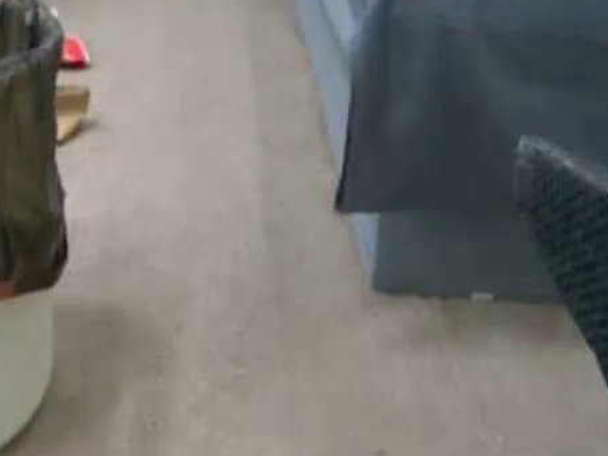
the surface at column 218, row 152 camera distance - 100.1 centimetres
the surface at column 409, row 354 / the surface at column 218, row 152 distance - 43.1 centimetres
the surface at column 279, row 7 vs the surface at column 73, row 350 depth delta - 101.1 centimetres
closer one (the surface at column 357, row 417, the surface at column 77, row 108) - the surface at column 357, row 417
